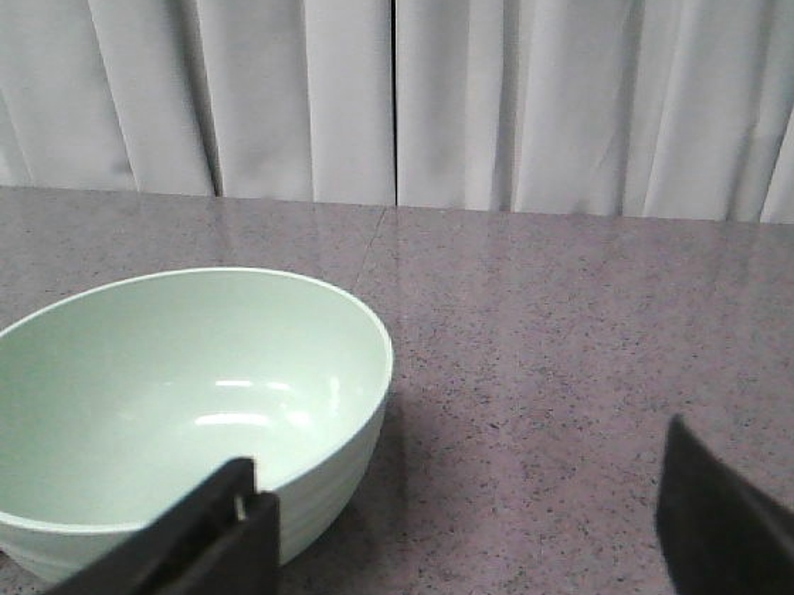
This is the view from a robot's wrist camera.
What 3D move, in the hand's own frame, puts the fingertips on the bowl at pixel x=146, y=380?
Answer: left by 178mm, down by 108mm, forward by 264mm
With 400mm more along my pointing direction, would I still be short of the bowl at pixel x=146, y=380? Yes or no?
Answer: no
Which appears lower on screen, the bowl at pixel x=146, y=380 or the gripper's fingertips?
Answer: the gripper's fingertips
